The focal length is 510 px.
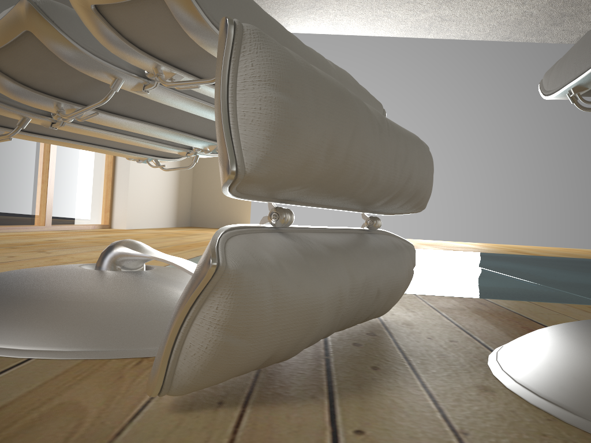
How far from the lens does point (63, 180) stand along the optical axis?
134 inches

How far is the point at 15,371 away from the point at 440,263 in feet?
6.46

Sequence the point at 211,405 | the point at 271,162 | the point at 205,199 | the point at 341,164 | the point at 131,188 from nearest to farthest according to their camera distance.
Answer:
the point at 271,162 < the point at 211,405 < the point at 341,164 < the point at 131,188 < the point at 205,199

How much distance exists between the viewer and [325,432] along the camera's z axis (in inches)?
14.7

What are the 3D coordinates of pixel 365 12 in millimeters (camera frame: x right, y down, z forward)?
(756, -2106, 5558)

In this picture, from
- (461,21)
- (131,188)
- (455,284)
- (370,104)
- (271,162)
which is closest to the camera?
(271,162)

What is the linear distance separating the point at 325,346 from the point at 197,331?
0.28m

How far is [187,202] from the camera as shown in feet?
20.1

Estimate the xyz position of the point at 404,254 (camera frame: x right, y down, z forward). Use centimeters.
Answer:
(16, 7, 77)

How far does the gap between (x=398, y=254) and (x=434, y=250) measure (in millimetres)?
2797

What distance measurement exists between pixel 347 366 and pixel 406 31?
6.06m

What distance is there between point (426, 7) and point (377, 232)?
5180mm

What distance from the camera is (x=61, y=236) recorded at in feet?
8.68

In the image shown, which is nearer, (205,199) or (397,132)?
(397,132)

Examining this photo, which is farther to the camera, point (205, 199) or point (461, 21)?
point (205, 199)

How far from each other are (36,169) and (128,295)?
2800 millimetres

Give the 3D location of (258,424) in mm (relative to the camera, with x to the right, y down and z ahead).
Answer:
(-27, 163, 383)

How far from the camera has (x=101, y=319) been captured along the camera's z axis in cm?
57

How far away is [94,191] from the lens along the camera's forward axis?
388 cm

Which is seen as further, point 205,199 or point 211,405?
point 205,199

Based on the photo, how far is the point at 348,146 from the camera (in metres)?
0.46

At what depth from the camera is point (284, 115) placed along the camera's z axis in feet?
1.24

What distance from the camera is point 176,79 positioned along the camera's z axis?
57 cm
